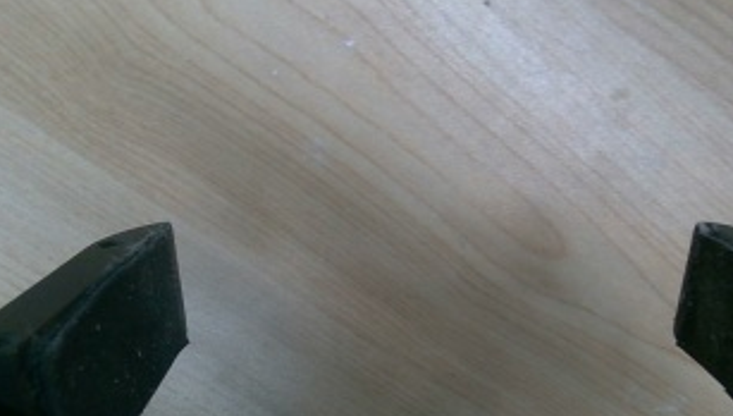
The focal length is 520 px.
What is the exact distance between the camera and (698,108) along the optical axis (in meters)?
0.11

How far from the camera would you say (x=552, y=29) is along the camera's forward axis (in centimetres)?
10.5

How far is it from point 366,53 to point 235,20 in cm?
2.7

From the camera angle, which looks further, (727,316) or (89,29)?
(89,29)

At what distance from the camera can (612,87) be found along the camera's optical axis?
0.350 ft

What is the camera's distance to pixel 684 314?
0.08 m

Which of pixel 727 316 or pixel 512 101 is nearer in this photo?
pixel 727 316

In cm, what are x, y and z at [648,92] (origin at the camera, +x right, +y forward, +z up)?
(6.0, 10.7, 2.5)

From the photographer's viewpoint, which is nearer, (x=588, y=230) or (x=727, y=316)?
(x=727, y=316)

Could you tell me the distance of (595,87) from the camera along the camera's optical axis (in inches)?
4.20

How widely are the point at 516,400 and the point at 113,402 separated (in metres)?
0.09

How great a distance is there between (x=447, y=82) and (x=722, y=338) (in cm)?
6.7

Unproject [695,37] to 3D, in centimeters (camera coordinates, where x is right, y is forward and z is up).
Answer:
(6.9, 10.5, 3.6)

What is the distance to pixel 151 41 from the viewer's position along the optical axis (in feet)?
0.36

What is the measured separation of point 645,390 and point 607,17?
0.08 m

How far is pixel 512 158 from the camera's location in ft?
0.36

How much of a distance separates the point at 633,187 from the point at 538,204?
0.02 m

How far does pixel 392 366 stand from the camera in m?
0.12

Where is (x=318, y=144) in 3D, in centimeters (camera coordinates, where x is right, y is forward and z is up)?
(-1.0, 11.0, 1.3)

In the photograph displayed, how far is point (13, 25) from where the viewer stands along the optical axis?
109 millimetres

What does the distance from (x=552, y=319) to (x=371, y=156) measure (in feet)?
0.18
